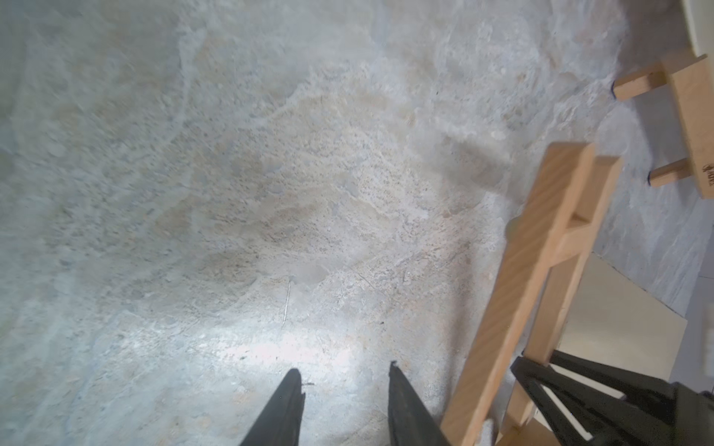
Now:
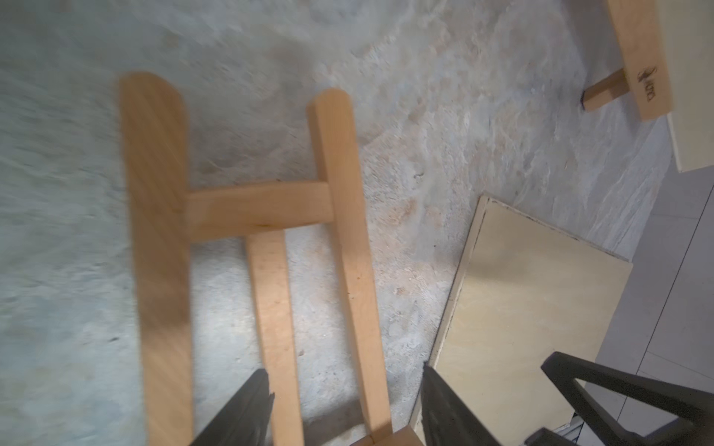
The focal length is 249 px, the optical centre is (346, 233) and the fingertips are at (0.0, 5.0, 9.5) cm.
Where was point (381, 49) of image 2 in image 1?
[537, 144]
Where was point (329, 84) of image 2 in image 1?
[509, 166]
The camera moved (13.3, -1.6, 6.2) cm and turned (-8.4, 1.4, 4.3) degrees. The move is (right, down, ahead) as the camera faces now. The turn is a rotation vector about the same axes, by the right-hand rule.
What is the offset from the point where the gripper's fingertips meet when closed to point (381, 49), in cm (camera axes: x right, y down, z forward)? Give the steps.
Match in image 1: (537, 144)
Lens distortion: small
Without the rotation = (537, 144) rotated by (8.4, -1.4, -4.3) degrees = (532, 87)
Parallax in x = 532 - 381 = 151 px
Pixels from centre = 532 - 346 = 186 px
Depth = (focal length × move right - pixels from centre × move ahead) / parallax = (249 × 13.3 - 186 × 6.2) / 151 = (3311.7 - 1153.2) / 151 = 2158.5 / 151 = 14.3 cm
Right of the camera ≈ 2.0 cm
Down from the camera ≈ -9.9 cm
From the fingertips = (right, down, depth) - fingertips = (2.0, -9.9, 14.3) - (0.0, 5.0, 9.5) = (2.0, -14.9, 4.8) cm
Between the fingers? no
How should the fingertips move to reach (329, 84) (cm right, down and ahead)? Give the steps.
Match in image 1: (509, 166)
Lens distortion: small
Without the rotation = (509, 166) rotated by (8.4, -1.4, -4.3) degrees = (502, 114)
Parallax in x = 502 - 329 = 173 px
Pixels from centre = 502 - 346 = 156 px
Depth = (focal length × move right - pixels from centre × move ahead) / parallax = (249 × 13.3 - 156 × 6.2) / 173 = (3311.7 - 967.2) / 173 = 2344.5 / 173 = 13.6 cm
Right of the camera ≈ -0.9 cm
Down from the camera ≈ -7.7 cm
From the fingertips = (right, down, depth) - fingertips = (-0.9, -7.7, 13.6) - (0.0, 5.0, 9.5) = (-0.9, -12.7, 4.1) cm
Between the fingers? no
